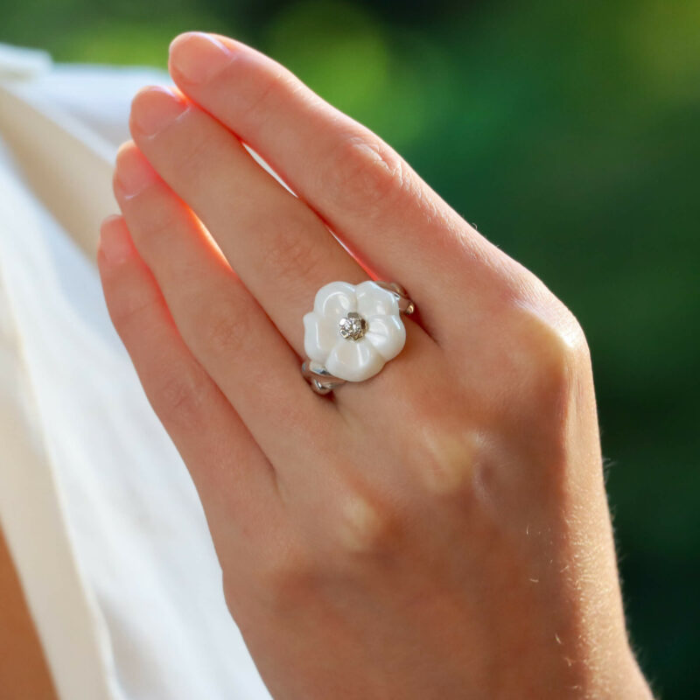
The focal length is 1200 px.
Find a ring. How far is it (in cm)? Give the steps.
Pixel: (353, 332)
Opposite edges: (306, 380), (399, 284)
Size in the image = √((399 - 306)² + (380 - 284)²) = 134 px
Real size ≈ 2.0 cm
Depth = focal length × real size / size in the image = 1200 × 2.0 / 134 = 17.9 cm
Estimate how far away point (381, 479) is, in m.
0.179
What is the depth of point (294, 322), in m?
0.188
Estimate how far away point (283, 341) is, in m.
0.191
